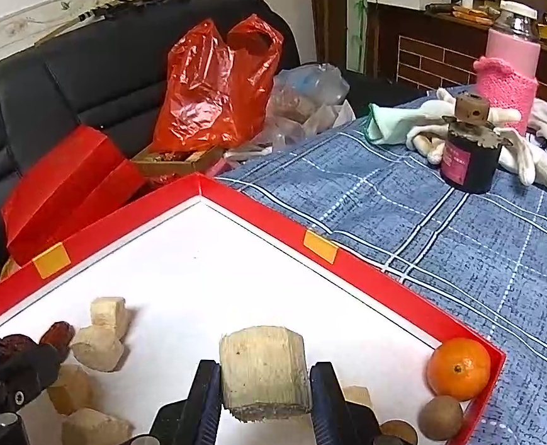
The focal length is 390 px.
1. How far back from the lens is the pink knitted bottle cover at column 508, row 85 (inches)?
approximately 14.7 inches
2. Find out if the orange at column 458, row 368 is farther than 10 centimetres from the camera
yes
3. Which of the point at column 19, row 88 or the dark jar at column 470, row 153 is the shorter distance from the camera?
the dark jar at column 470, row 153
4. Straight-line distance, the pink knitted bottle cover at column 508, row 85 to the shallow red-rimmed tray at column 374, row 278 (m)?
approximately 0.326 metres
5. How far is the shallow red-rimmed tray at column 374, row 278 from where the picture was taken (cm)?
approximately 22.5 centimetres
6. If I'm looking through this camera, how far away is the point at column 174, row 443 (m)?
approximately 0.073 metres
